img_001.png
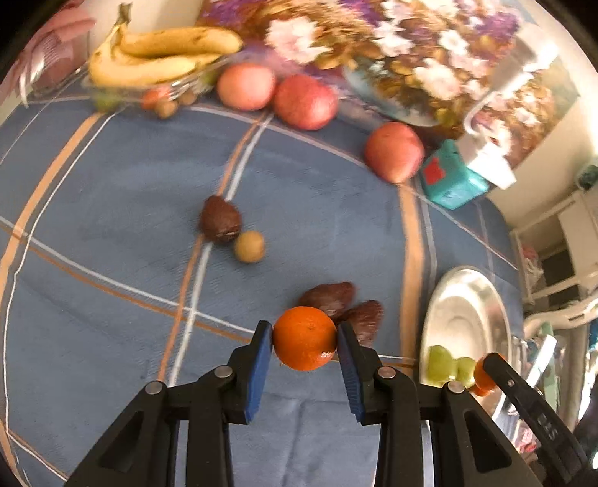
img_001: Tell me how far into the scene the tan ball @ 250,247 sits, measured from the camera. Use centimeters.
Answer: 17.1 cm.
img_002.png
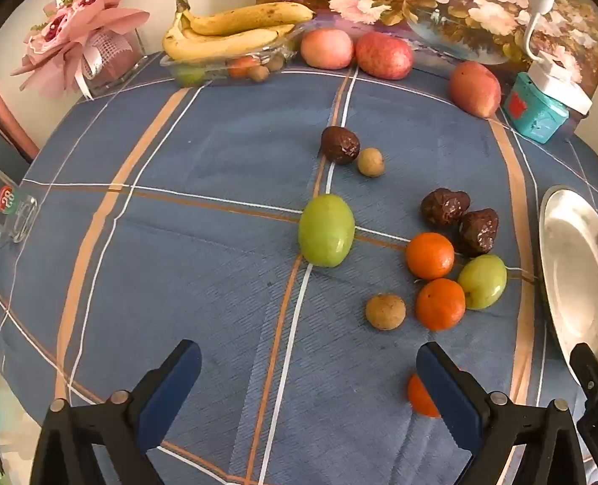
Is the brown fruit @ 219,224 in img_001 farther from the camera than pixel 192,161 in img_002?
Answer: Nope.
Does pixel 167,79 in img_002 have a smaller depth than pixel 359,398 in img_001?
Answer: Nope.
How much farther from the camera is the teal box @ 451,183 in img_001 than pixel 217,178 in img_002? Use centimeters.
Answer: 5.2 cm.
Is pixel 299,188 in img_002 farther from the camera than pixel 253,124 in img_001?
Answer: Nope.
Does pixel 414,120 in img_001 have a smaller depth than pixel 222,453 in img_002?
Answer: Nope.
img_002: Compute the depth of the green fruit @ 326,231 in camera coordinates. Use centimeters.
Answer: 16.6 cm.
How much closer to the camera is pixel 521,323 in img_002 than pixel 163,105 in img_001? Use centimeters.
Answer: 4.4 cm.
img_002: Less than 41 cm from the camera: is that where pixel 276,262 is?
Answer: Yep.
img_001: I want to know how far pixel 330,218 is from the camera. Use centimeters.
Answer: 22.8 cm.
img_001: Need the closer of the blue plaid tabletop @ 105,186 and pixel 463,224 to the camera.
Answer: The blue plaid tabletop @ 105,186.
